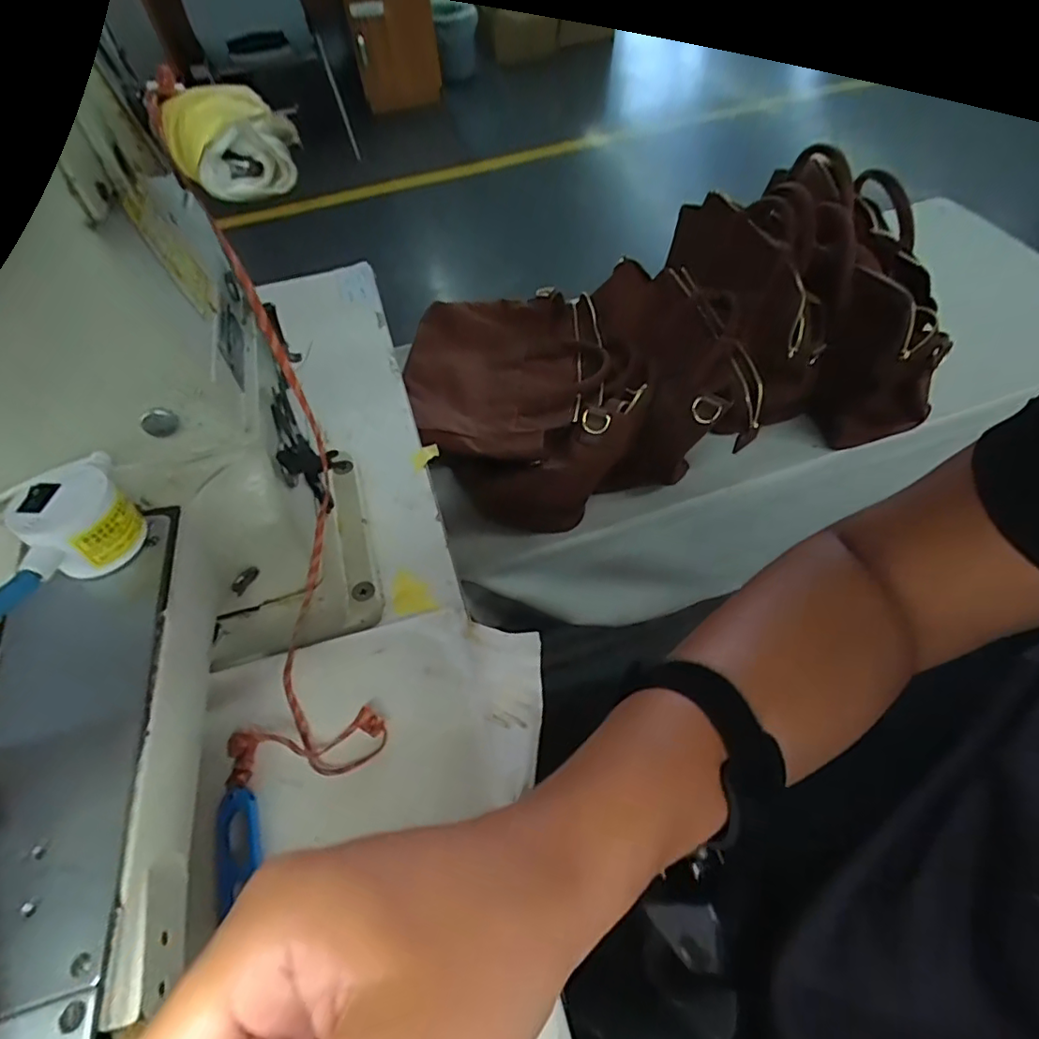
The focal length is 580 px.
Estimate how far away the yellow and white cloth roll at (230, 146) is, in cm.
20.3
